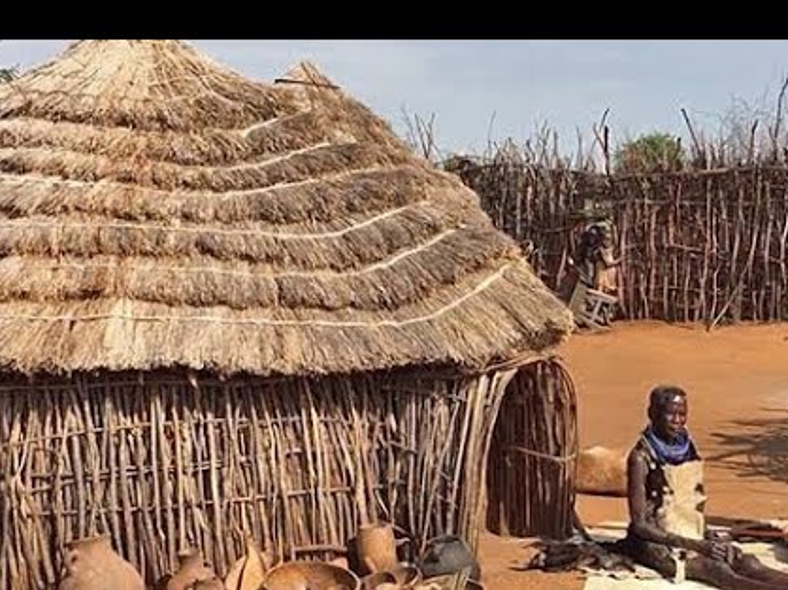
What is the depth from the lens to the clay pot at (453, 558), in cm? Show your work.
Edge pixels: (418, 564), (480, 565)
Physical size across the view ≈ 32.5 cm
Apparent size = √((480 − 418)² + (565 − 564)²) = 62 px
Focal length ≈ 1240 px
Distance from the camera = focal length × physical size ÷ apparent size = 1240 × 32.5 ÷ 62 = 650.0 cm
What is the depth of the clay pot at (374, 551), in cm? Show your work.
Edge pixels: (375, 522), (375, 573)
Physical size across the view ≈ 26.7 cm
Apparent size = 573 − 522 = 51 px
Distance from the camera = focal length × physical size ÷ apparent size = 1240 × 26.7 ÷ 51 = 649.2 cm
